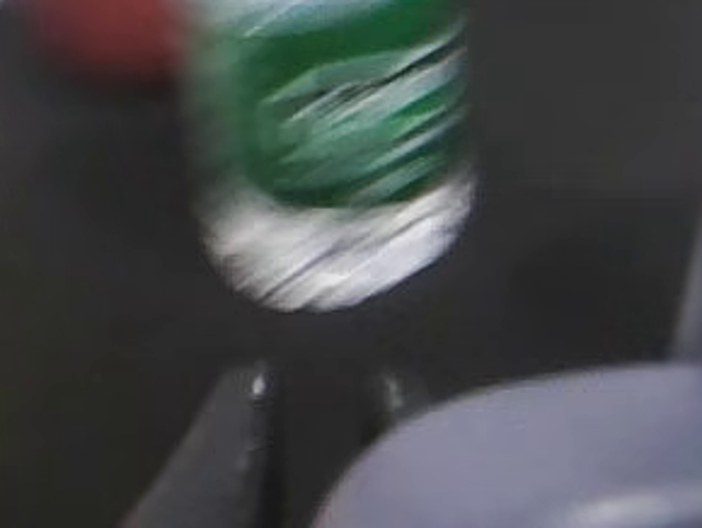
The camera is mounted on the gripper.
- farther item, the point at column 190, row 102 vs the point at column 102, row 342: point at column 190, row 102
- farther object (the point at column 158, row 209 | the point at column 303, row 73): point at column 158, row 209
- line length the point at column 158, row 209 to the point at column 436, row 381 (centimetres): 8.7
- more distant of the point at column 163, row 357 / the point at column 536, row 132: point at column 536, row 132
